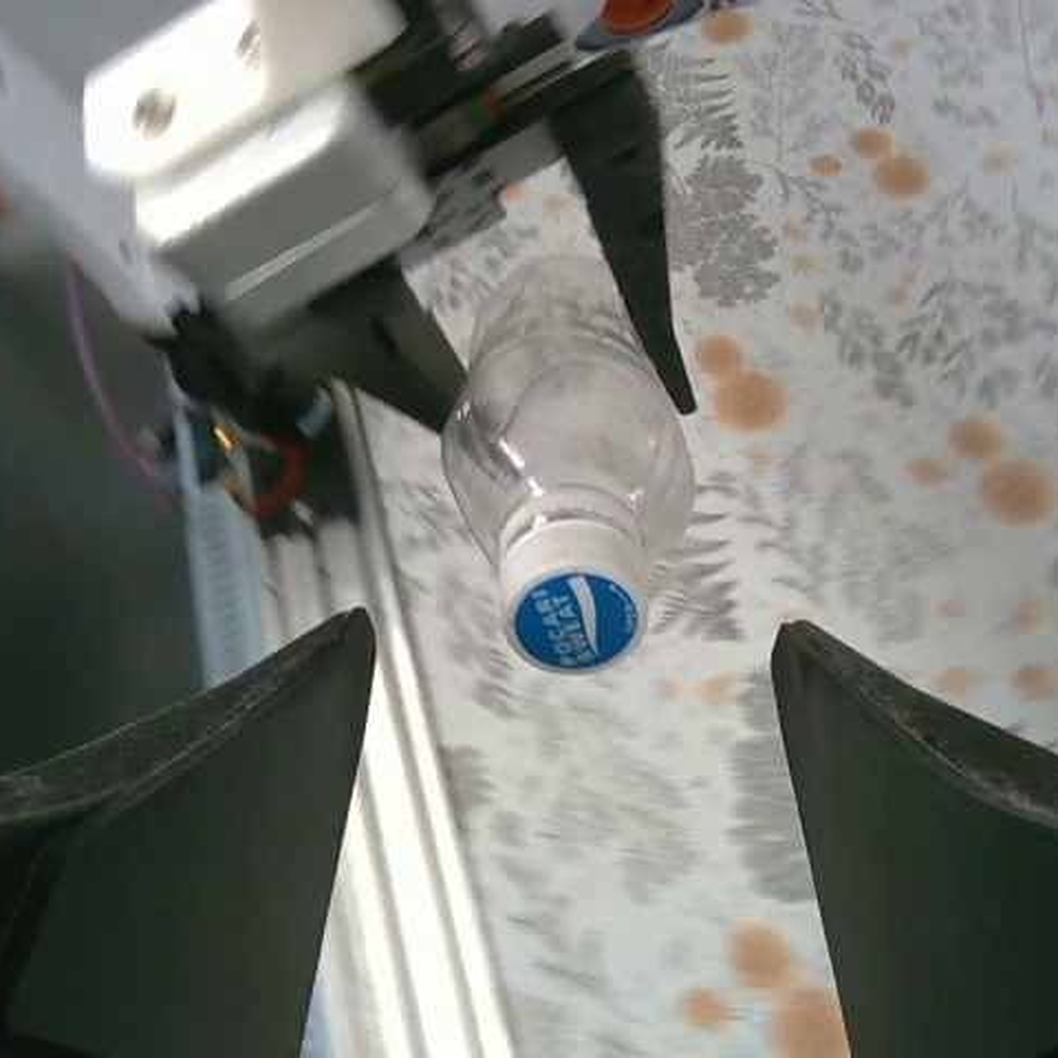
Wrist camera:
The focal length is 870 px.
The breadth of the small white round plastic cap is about 1.1 in.
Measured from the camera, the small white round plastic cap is 6.5 in away.
